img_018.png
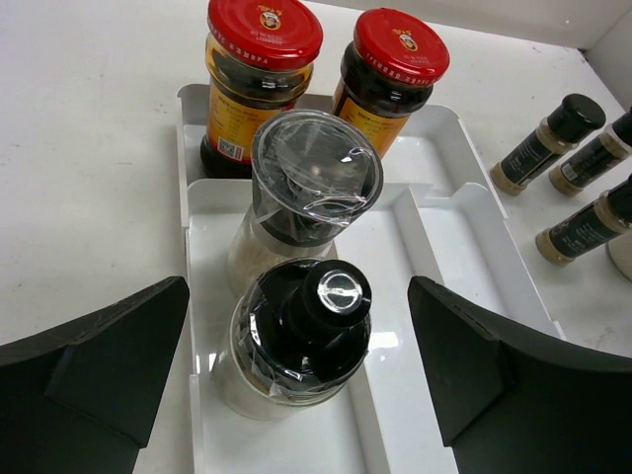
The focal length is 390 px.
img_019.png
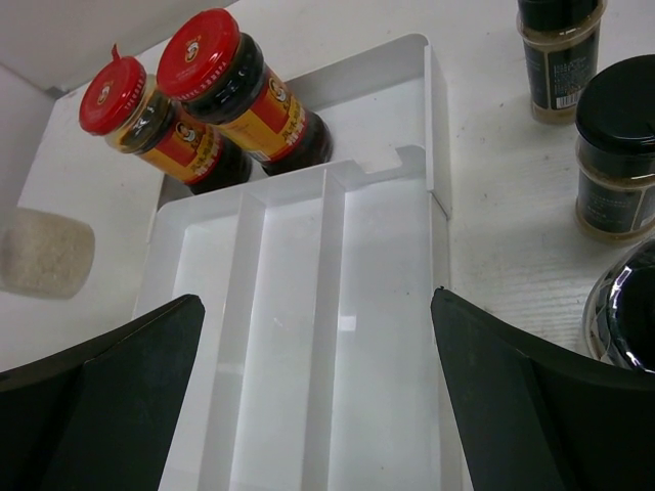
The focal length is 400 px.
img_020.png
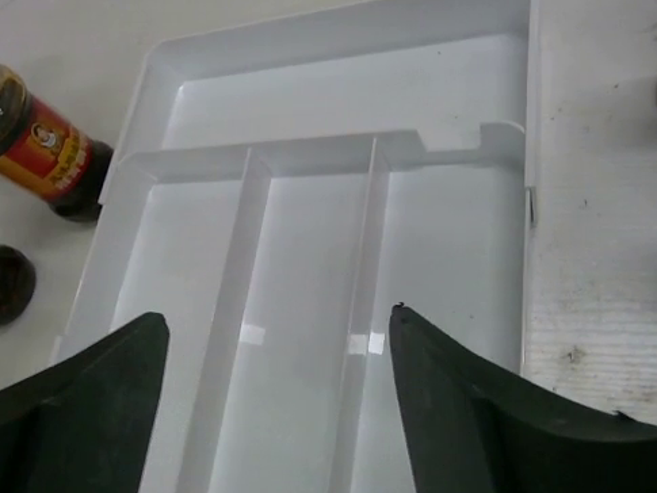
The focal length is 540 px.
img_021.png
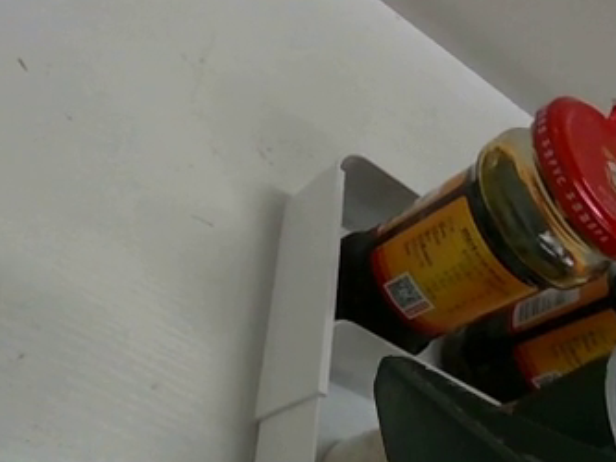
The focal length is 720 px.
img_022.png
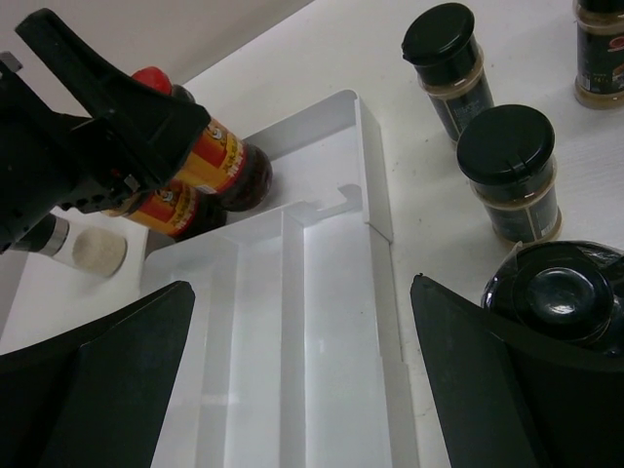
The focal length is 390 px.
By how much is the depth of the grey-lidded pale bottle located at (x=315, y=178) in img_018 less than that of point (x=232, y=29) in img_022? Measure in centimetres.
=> 38.4 cm
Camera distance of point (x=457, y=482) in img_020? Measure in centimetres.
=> 8.9 cm
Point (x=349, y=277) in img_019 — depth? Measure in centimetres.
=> 29.6 cm
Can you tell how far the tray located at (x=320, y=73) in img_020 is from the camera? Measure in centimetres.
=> 37.6 cm
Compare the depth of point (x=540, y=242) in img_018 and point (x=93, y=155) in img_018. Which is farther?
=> point (x=540, y=242) in img_018
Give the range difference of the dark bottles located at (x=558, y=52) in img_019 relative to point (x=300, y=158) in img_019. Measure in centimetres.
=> -11.0 cm
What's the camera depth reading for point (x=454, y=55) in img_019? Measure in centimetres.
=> 32.1 cm
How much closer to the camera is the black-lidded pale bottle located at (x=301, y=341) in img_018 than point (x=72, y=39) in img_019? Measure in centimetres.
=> 49.2 cm
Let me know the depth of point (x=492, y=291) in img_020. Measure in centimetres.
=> 27.7 cm
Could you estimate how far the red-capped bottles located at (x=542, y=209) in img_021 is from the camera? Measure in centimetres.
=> 26.9 cm
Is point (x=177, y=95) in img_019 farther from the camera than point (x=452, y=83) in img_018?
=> no
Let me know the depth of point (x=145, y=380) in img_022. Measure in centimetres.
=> 10.7 cm
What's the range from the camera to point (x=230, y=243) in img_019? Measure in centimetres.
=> 36.9 cm
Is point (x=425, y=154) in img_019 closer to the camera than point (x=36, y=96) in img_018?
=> yes
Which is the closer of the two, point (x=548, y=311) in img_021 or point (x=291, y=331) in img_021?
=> point (x=291, y=331) in img_021
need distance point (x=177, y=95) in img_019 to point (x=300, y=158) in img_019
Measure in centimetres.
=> 10.2 cm
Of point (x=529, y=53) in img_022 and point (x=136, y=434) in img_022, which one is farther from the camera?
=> point (x=529, y=53) in img_022
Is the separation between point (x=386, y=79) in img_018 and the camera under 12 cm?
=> no
